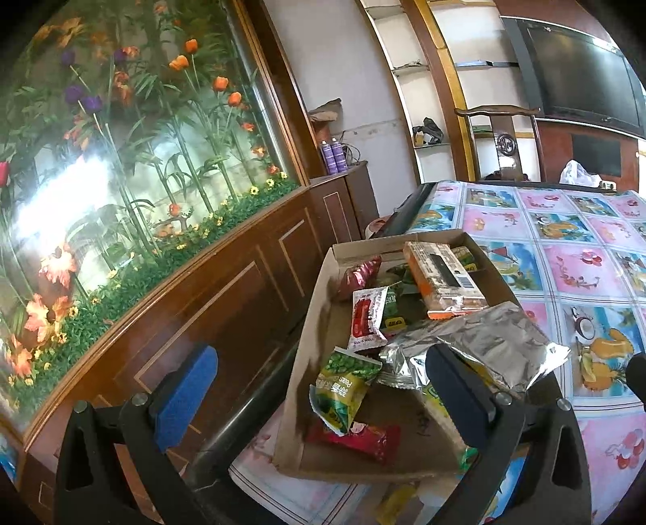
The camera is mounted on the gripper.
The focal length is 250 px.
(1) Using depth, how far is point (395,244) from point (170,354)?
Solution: 30.7 inches
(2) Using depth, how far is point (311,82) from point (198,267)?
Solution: 63.7 inches
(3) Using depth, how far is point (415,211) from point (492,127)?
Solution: 33.6 inches
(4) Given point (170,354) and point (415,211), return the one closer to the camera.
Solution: point (415,211)
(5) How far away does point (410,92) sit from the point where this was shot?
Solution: 47.4 inches
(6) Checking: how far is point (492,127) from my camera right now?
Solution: 31.8 inches
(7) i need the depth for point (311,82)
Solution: 58.5 inches
